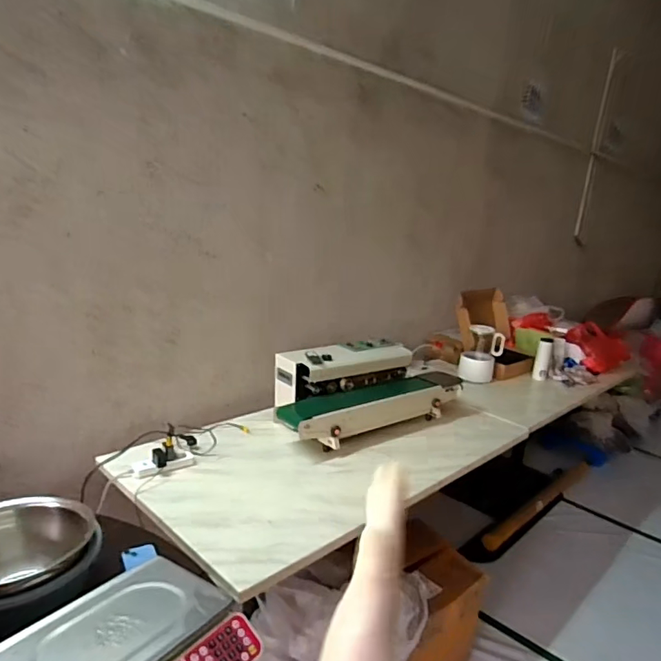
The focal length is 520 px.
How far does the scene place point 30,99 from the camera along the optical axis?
1436mm

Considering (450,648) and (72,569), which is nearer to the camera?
(72,569)

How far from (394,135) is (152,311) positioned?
1.252 m

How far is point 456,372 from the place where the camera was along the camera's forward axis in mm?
2641

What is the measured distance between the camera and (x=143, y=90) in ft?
5.343

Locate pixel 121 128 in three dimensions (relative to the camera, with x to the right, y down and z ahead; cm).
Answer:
(-58.3, -55.7, 158.2)

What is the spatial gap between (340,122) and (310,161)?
0.189 m

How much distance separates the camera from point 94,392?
1.659 metres

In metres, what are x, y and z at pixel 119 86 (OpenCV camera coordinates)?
(-0.578, -0.663, 1.569)

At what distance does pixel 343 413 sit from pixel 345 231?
3.159ft

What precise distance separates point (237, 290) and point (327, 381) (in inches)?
18.43

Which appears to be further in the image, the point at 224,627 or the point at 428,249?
the point at 428,249

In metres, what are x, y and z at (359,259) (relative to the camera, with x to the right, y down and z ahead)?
(0.136, -0.312, 2.397)

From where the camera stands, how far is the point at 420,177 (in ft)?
7.858

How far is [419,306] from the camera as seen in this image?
108.01 inches

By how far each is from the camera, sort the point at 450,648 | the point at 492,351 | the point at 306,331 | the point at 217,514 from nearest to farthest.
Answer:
1. the point at 217,514
2. the point at 450,648
3. the point at 306,331
4. the point at 492,351

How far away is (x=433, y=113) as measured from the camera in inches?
90.48

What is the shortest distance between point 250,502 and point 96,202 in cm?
95.3

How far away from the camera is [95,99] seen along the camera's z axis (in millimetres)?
1526

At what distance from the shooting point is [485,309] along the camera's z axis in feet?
9.404

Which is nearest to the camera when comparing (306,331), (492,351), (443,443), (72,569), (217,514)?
(72,569)

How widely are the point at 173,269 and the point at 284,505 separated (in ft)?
2.796
